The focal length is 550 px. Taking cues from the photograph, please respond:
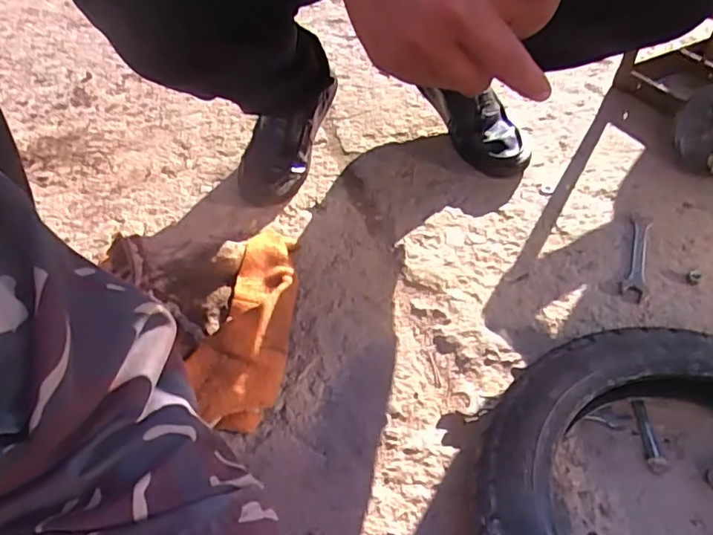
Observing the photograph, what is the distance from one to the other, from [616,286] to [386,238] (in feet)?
0.965

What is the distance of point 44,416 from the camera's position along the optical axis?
0.775ft

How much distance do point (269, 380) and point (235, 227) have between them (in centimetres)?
26.2

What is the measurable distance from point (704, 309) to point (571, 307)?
0.499 feet

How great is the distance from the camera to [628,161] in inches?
32.52

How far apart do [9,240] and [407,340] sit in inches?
17.99

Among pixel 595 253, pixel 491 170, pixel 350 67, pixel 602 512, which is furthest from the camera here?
pixel 350 67

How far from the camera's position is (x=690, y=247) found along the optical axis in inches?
28.13

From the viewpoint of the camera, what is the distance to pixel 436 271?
0.709 m

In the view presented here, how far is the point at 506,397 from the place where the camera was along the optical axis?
0.526 meters

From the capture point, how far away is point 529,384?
526 millimetres

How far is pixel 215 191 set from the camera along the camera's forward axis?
0.817m

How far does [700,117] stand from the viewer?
2.460 feet

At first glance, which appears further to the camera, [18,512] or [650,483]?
[650,483]

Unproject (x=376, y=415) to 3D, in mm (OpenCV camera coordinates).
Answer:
(22, 157, 583)

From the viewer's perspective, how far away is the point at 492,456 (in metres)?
0.485

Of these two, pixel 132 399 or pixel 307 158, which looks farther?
pixel 307 158

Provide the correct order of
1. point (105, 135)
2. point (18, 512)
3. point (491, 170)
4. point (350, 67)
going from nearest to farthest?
1. point (18, 512)
2. point (491, 170)
3. point (105, 135)
4. point (350, 67)

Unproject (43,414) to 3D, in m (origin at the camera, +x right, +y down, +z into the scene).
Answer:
(-0.134, 0.063, 0.236)

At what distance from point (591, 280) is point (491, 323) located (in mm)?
145

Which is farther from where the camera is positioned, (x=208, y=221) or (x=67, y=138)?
(x=67, y=138)

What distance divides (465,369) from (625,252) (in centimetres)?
27.1

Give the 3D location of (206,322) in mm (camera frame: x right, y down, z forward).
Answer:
(-176, 64, 646)
